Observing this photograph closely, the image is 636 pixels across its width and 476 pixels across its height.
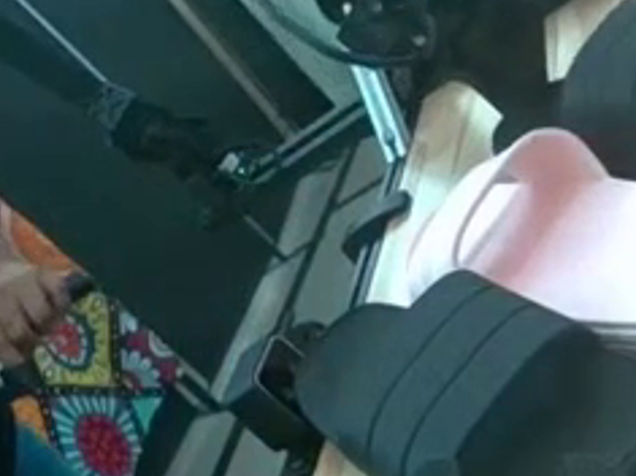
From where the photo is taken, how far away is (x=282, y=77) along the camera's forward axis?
366.2cm

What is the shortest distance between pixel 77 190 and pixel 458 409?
2.910 metres

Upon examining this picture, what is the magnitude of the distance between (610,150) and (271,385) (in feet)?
0.695

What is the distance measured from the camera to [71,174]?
309.0cm

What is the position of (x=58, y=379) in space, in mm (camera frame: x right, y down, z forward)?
(-779, 438, 2750)

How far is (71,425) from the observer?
269.6 cm

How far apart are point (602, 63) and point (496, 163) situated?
8.0cm

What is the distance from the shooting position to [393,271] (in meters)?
0.582

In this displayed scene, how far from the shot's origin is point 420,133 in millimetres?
780

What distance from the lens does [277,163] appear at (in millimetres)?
965

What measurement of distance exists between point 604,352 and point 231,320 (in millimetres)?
3060

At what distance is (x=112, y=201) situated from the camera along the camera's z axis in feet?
10.369

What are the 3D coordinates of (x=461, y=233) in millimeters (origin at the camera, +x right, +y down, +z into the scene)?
(70, -2, 424)

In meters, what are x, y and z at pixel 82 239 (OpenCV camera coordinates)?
(-0.766, 0.014, 3.039)

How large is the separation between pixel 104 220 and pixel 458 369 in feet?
9.505

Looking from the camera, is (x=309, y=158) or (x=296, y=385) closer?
(x=296, y=385)

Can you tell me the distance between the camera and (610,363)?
12.23 inches

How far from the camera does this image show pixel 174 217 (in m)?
3.321

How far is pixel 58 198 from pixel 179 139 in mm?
2187
